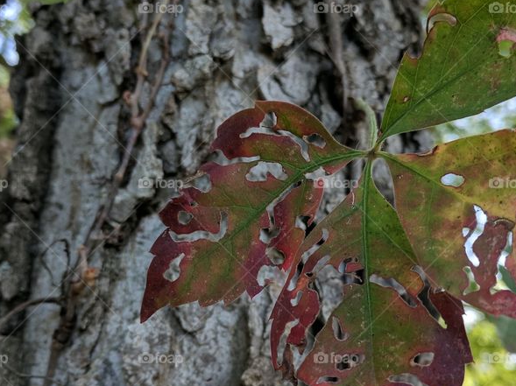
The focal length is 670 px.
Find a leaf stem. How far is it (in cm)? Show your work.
Pixel: (370, 121)
Opposite edges: (358, 97), (376, 149)
Size in the image = √((376 - 358)² + (149 - 97)²) = 55 px
Actual size ≈ 1.9 cm
Distance from the camera = focal length · actual size / size in the image = 670 · 1.9 / 55 = 23.1 cm
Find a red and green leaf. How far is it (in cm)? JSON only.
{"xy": [379, 240], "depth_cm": 22.4}
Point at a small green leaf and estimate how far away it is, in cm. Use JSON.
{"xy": [467, 61], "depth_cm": 20.4}
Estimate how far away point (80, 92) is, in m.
0.31
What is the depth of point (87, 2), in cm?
32.5
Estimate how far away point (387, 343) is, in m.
0.21
